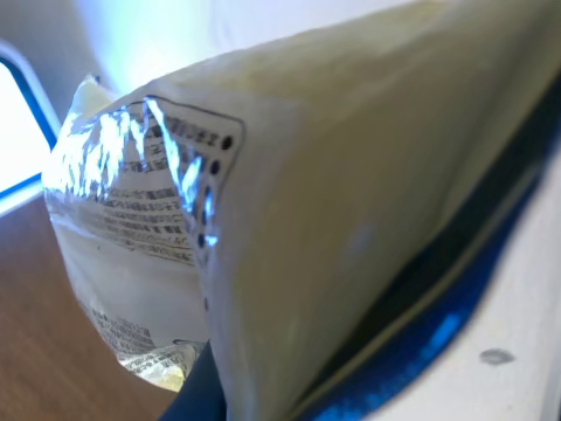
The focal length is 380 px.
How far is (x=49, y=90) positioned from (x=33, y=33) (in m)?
0.037

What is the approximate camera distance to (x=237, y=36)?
20.2cm

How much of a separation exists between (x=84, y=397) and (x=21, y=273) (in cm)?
13.8

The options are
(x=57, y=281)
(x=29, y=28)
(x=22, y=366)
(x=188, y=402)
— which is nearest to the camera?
(x=188, y=402)

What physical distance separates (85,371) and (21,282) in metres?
0.112

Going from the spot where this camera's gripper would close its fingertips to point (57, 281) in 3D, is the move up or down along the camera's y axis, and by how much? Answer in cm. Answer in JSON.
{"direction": "down", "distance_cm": 2.8}

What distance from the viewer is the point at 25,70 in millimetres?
207

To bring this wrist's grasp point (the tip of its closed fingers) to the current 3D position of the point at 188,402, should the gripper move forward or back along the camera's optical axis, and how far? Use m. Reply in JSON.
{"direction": "back", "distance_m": 0.036}

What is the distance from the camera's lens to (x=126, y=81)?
0.233 meters

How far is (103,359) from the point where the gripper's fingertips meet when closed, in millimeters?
335

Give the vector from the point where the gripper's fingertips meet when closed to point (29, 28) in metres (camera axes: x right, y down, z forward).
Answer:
(-0.151, -0.152, 0.132)

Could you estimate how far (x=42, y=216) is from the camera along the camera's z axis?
0.304m

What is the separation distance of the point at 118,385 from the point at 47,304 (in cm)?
12.9

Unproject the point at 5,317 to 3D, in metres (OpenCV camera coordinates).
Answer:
(-0.213, 0.083, 0.271)

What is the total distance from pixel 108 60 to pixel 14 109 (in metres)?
0.063

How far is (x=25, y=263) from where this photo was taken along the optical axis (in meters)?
0.290

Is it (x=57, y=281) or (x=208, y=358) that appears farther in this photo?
(x=57, y=281)

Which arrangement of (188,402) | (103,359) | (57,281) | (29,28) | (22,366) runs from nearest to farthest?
(188,402) < (29,28) < (22,366) < (57,281) < (103,359)

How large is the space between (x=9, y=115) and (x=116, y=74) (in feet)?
0.221

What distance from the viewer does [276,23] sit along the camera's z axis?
19.4 cm

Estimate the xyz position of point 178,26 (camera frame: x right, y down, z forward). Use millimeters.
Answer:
(-57, -103, 206)

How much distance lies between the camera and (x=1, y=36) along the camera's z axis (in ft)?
0.770

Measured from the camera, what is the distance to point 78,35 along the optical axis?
22.2 centimetres

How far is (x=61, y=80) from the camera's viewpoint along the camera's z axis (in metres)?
0.243

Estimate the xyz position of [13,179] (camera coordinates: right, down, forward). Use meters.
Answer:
(-0.156, -0.018, 0.206)

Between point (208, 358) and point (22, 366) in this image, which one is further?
point (22, 366)
